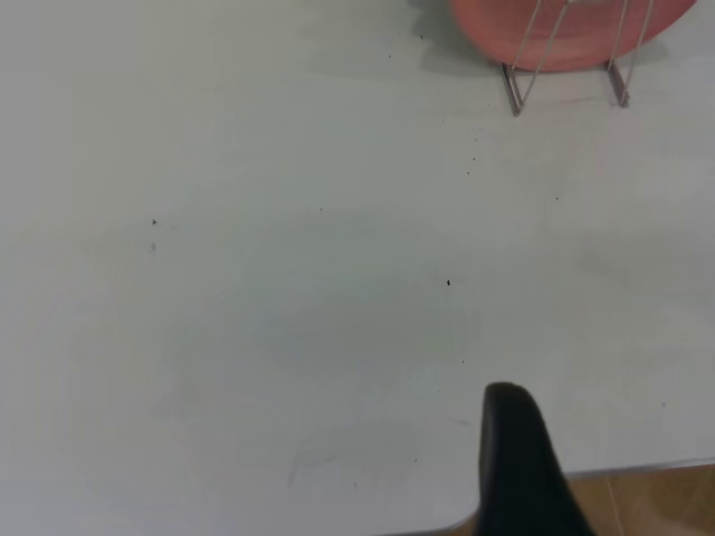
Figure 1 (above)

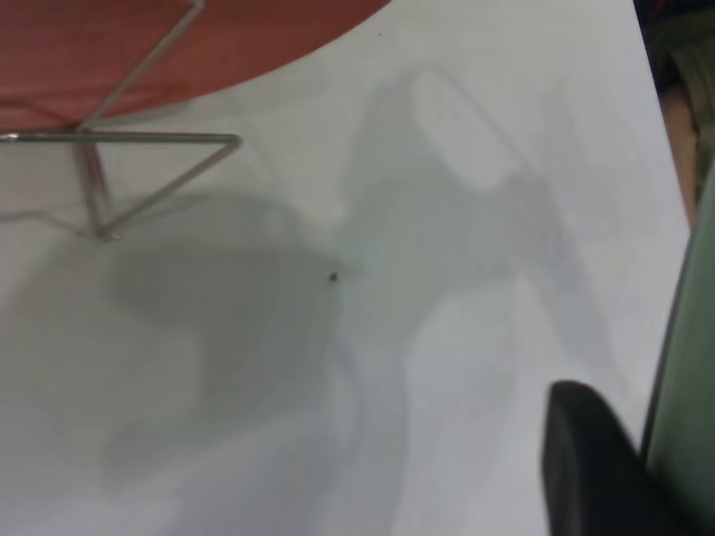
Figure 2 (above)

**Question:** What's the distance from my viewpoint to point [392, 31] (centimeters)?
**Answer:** It's roughly 25.8 cm from the lens.

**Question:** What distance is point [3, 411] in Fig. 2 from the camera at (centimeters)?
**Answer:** Roughly 16.5 cm.

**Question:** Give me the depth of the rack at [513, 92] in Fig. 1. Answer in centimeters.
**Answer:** It's about 57.0 cm away.

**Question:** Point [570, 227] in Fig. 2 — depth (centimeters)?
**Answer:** That's 32.4 cm.

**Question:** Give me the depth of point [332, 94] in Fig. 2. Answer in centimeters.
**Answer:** 23.8 cm.

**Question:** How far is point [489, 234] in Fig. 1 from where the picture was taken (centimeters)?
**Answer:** About 50.0 cm from the camera.

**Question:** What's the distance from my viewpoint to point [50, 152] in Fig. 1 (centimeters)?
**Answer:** The depth is 53.3 cm.

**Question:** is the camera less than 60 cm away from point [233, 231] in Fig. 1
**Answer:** yes

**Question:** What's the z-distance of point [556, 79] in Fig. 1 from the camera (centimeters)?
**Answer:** Point [556, 79] in Fig. 1 sits about 57.5 cm away.

